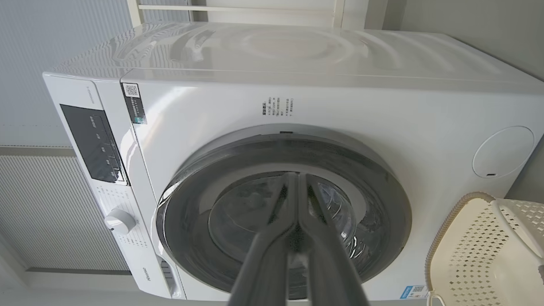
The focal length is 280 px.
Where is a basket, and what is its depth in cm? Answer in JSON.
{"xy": [525, 281], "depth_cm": 49.3}
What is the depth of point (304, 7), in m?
1.090
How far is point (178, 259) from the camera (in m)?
0.512
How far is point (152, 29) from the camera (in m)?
0.607
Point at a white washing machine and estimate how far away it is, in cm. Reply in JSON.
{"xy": [206, 108], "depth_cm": 40.6}
